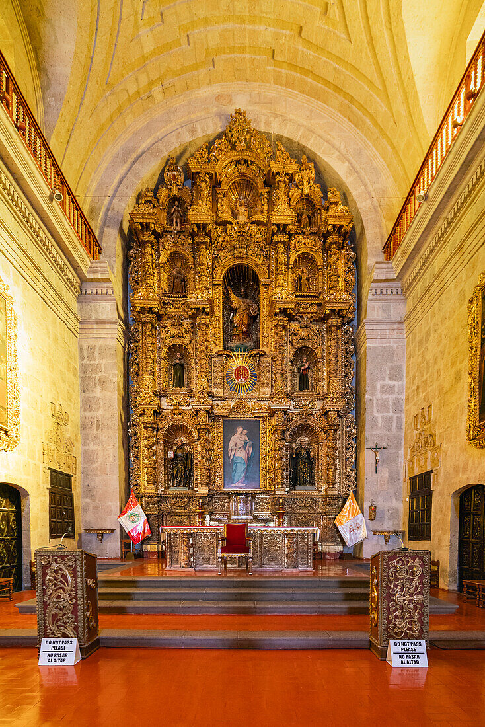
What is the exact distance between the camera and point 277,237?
1375cm

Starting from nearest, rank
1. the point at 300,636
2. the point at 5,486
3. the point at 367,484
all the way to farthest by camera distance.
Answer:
the point at 300,636 → the point at 5,486 → the point at 367,484

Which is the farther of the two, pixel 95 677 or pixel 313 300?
pixel 313 300

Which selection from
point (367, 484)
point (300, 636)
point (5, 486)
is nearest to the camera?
point (300, 636)

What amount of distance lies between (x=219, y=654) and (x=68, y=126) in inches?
428

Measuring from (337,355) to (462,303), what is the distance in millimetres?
5192

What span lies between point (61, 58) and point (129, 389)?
743 centimetres

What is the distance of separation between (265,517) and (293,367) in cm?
383

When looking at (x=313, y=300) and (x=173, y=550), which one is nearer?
(x=173, y=550)

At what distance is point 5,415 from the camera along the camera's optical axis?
777cm

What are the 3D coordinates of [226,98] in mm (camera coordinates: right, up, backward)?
(-395, 6731, -13617)

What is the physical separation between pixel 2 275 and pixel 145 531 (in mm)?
6786

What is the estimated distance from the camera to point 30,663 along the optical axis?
5238 mm

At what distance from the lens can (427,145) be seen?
11.2m

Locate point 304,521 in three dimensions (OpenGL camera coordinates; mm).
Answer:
(1525, -3866, -13078)

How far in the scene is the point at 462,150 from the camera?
745 centimetres

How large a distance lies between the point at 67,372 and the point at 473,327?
8.00 metres

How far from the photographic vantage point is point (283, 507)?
12391 mm

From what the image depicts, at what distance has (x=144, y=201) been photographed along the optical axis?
13.7 metres

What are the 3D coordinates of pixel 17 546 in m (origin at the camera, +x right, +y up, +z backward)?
(-3.58, -2.92, -8.52)

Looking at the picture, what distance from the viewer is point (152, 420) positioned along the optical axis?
13125mm

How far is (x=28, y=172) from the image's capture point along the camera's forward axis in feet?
26.5

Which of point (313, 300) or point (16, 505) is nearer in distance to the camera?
point (16, 505)
